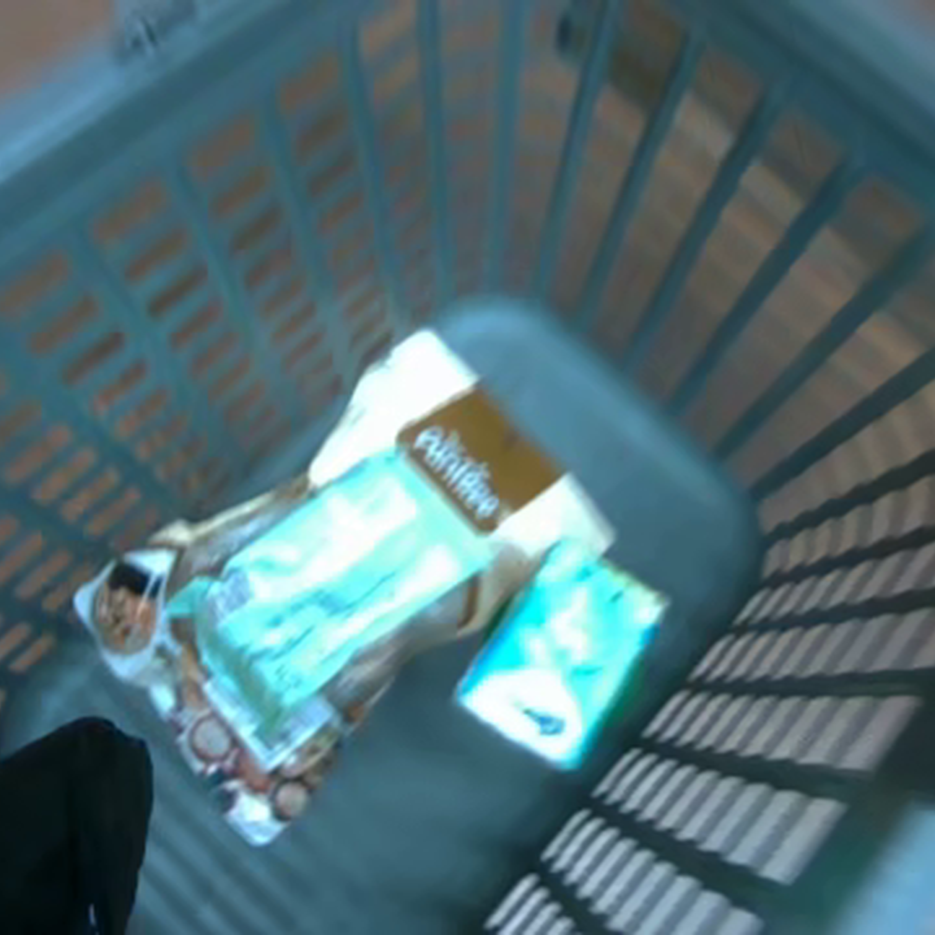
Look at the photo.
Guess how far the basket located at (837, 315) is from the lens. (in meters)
0.33 meters
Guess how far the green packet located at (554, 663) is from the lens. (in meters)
0.32 meters
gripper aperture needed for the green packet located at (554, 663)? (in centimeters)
5 centimeters
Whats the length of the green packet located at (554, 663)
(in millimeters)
76 millimeters
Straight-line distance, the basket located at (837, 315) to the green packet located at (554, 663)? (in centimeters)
17 centimeters
